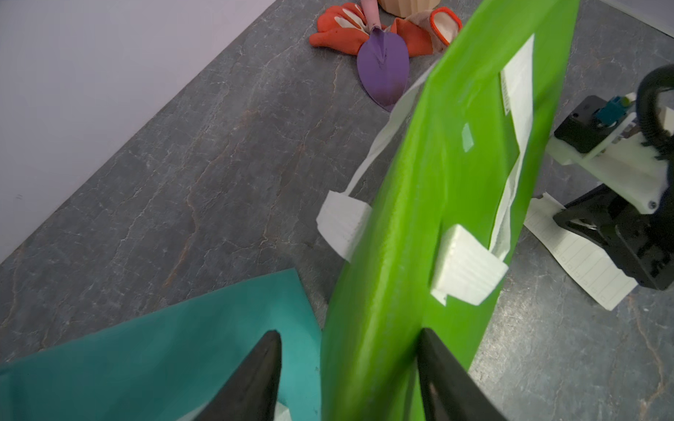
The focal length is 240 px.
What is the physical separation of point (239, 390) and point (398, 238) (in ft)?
0.197

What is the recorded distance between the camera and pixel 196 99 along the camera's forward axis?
0.370 m

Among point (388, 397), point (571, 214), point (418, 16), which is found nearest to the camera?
point (388, 397)

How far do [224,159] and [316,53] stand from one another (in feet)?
0.667

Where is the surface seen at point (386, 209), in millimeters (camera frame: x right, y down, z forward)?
(16, 0, 80)

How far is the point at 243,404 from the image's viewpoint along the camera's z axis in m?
0.066

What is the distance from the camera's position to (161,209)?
33.6cm

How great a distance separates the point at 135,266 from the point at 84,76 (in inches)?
8.65

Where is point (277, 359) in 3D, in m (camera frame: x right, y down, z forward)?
(-0.022, 0.052, 0.094)

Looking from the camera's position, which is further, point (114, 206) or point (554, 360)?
point (114, 206)

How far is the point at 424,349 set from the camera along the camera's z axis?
8.7 cm

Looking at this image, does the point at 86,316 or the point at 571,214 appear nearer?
the point at 571,214

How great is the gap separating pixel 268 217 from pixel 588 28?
53.4cm

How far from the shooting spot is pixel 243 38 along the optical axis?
1.278ft

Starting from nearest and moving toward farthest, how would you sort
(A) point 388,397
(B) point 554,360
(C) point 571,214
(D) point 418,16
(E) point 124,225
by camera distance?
1. (A) point 388,397
2. (C) point 571,214
3. (B) point 554,360
4. (D) point 418,16
5. (E) point 124,225

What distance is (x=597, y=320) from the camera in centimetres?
26.8

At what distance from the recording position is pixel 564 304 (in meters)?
0.274

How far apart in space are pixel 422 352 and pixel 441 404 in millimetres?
18

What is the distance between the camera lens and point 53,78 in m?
0.275

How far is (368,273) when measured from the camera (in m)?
0.078

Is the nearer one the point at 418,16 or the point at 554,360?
the point at 554,360

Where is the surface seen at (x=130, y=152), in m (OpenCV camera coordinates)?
(-0.297, -0.079, 0.359)

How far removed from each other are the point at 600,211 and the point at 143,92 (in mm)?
546
